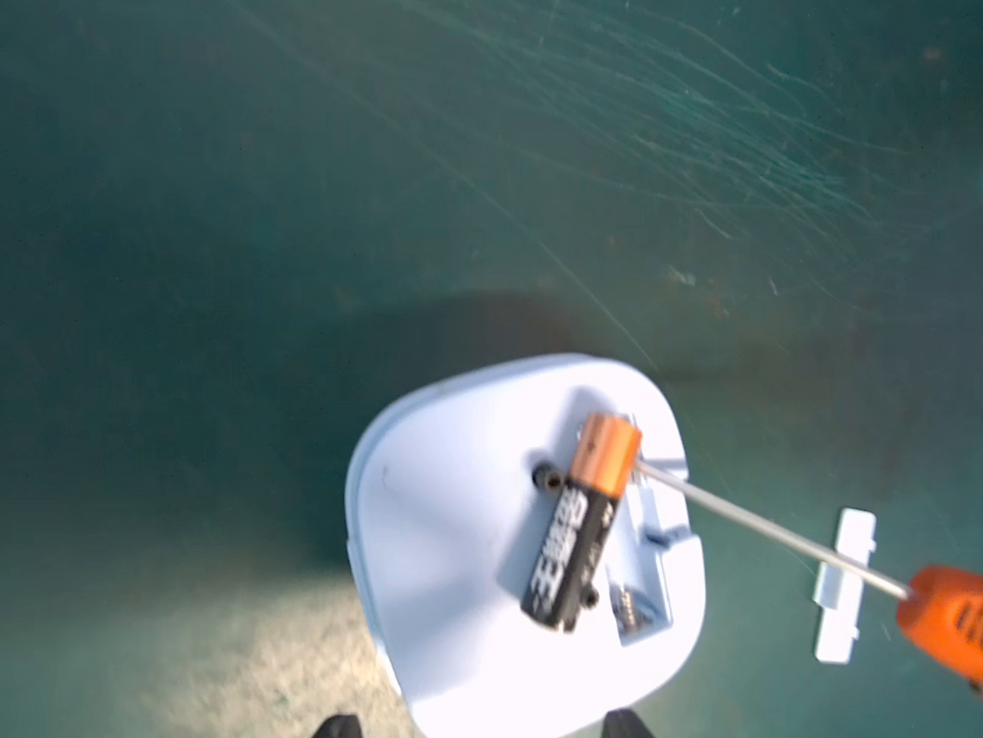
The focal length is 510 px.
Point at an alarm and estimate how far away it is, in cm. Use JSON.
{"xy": [444, 537], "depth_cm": 12.1}
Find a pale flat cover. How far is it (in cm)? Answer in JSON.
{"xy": [842, 592], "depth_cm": 20.3}
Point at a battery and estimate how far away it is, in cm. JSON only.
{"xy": [579, 527], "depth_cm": 11.9}
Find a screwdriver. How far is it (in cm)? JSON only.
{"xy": [981, 630], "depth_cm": 9.8}
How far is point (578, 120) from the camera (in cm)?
16.2
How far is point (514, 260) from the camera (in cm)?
16.0
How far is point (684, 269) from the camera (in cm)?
17.6
